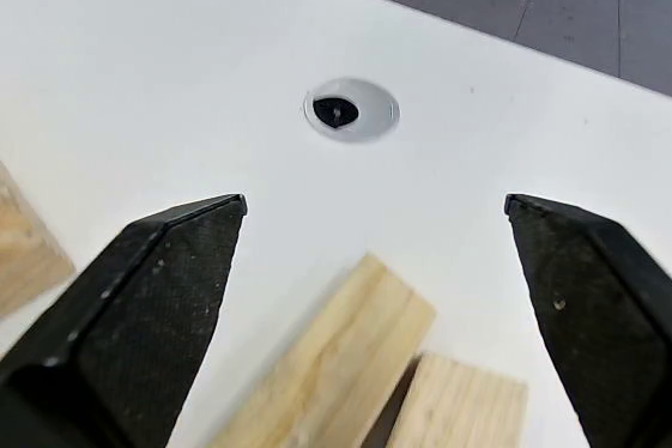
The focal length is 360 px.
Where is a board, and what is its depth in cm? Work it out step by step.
Pixel: (324, 394)
Endpoints: (290, 349), (374, 418)
Size in pixels = √((374 - 290)² + (418 - 349)²) = 109 px
True size ≈ 4.0 cm
Depth = focal length × true size / size in pixels = 360 × 4.0 / 109 = 13.2 cm
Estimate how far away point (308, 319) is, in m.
0.155
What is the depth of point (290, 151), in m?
0.217
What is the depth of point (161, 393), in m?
0.064
